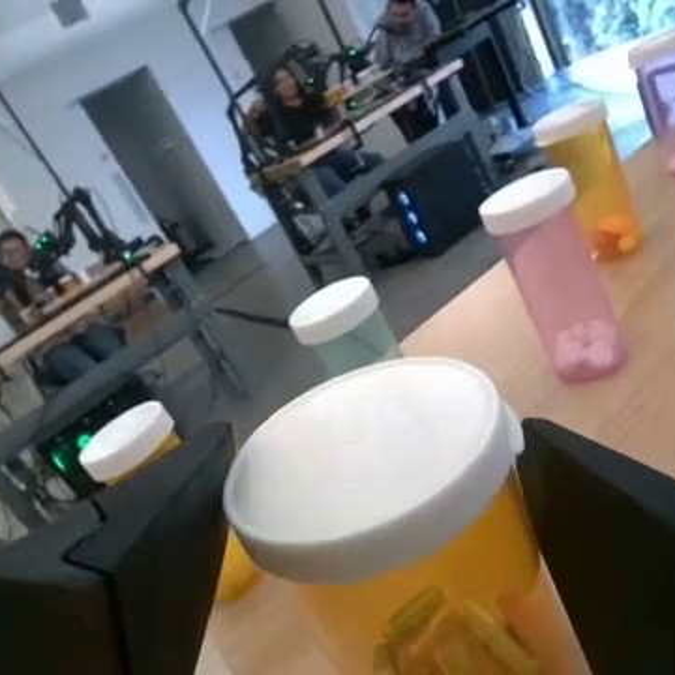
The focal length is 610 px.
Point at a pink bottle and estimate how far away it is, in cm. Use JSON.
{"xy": [527, 214], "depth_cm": 17.4}
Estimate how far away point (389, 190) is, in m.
3.19
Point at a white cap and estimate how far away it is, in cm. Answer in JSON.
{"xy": [370, 471], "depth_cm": 9.0}
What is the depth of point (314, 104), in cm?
331.9
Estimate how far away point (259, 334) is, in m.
3.65
